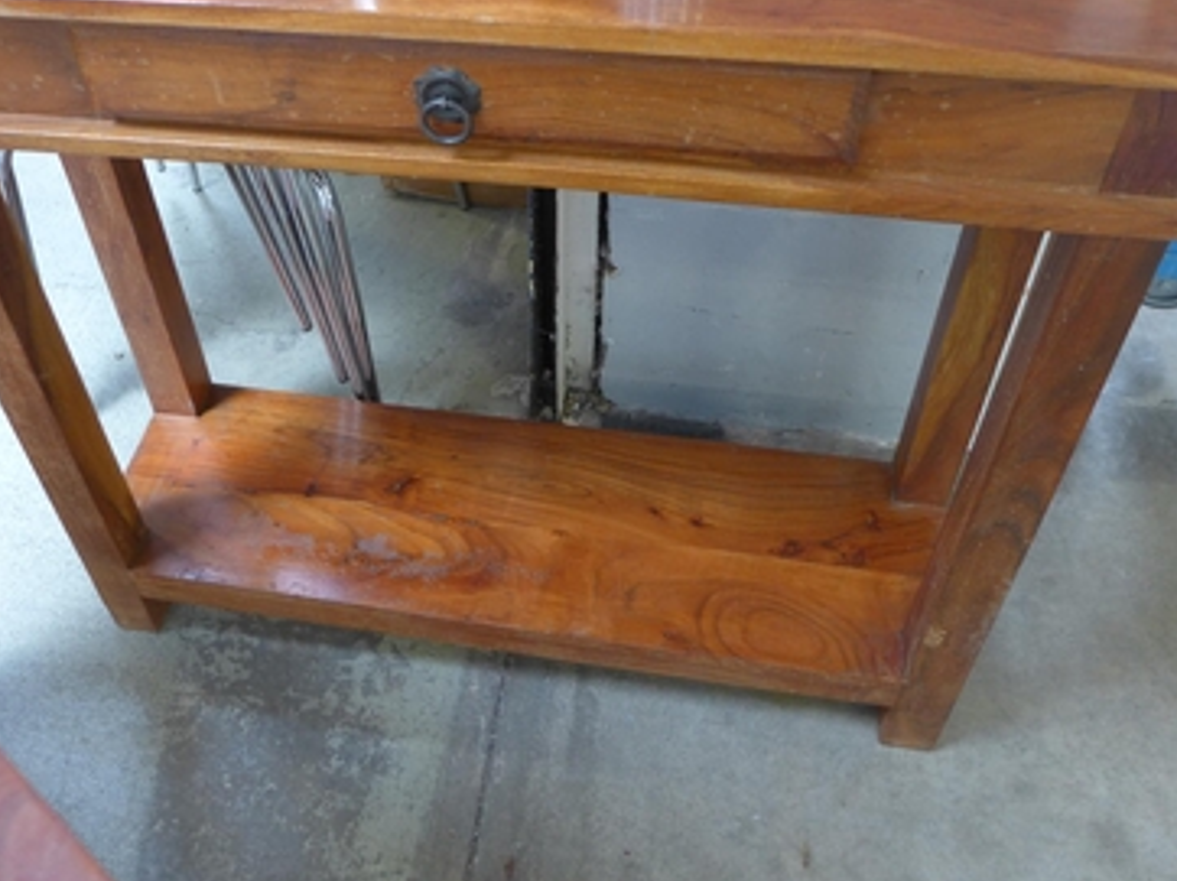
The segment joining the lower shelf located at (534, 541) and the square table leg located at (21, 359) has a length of 0.52 m.
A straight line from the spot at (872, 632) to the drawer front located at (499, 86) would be 0.69 m long.
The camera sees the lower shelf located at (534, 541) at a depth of 1.54 m.
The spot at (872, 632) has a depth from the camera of 1.45 m.
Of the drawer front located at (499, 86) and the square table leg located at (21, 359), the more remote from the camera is the square table leg.
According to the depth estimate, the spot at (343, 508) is 1.58 m from the camera.
